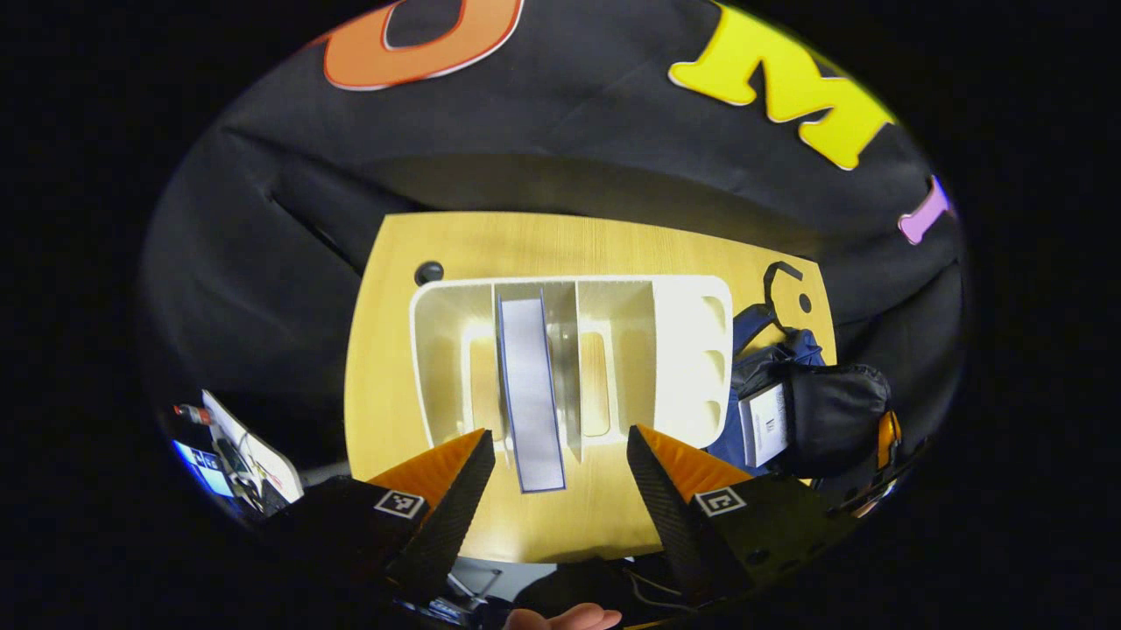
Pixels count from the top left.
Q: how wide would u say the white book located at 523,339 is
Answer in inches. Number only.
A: 1.3
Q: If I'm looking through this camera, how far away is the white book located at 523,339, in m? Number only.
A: 0.179
